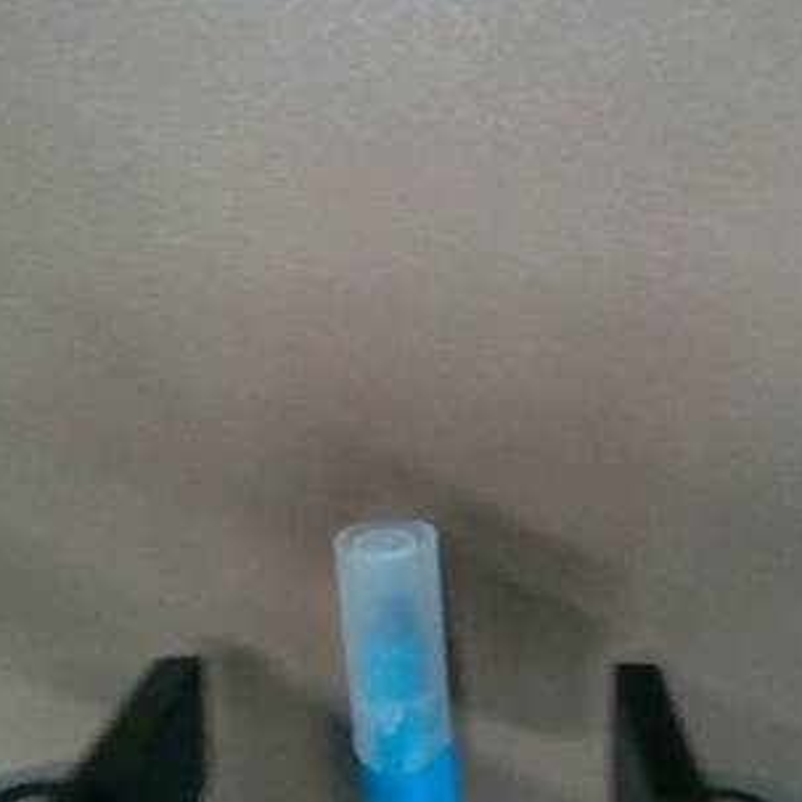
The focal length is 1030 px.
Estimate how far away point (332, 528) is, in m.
0.161
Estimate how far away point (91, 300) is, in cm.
15.6
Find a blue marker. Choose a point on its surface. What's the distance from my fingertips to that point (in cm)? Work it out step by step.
Where the fingertips would meet: pixel (415, 713), depth: about 16.4 cm
Blue marker: pixel (385, 559), depth: about 15.6 cm
Forward = object depth - fingertip depth = 15.6 - 16.4 = -0.8 cm
Right of the fingertips: about -0.4 cm
Down from the fingertips: about -2.6 cm
Straight-line distance = sqrt(forward^2 + right^2 + down^2) = sqrt((-0.8)^2 + (-0.4)^2 + (-2.6)^2) = 2.7 cm
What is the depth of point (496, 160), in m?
0.149
